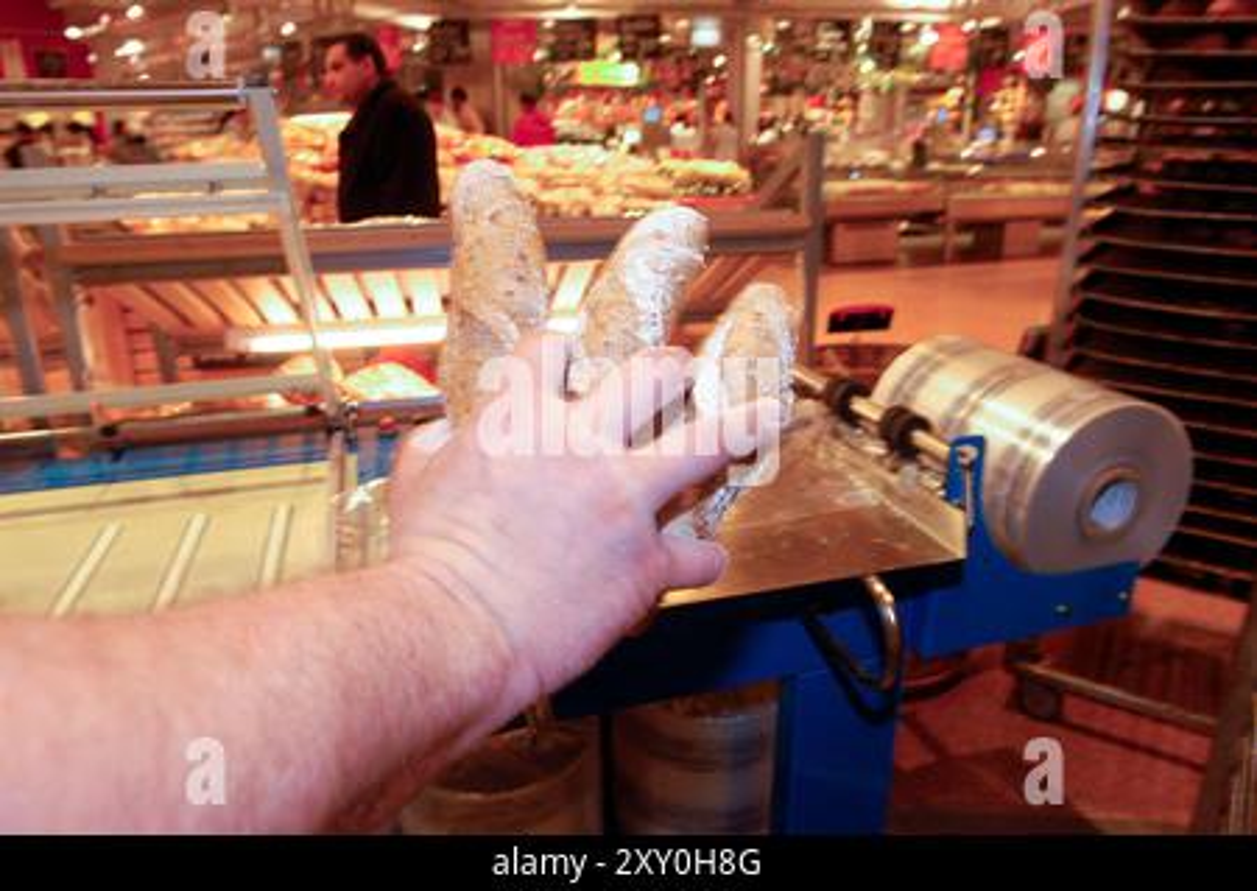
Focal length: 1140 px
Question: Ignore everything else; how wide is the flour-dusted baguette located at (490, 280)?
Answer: The flour-dusted baguette located at (490, 280) has a width of 6.3 cm.

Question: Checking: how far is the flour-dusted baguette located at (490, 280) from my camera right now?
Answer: The flour-dusted baguette located at (490, 280) is at a depth of 74.3 cm.

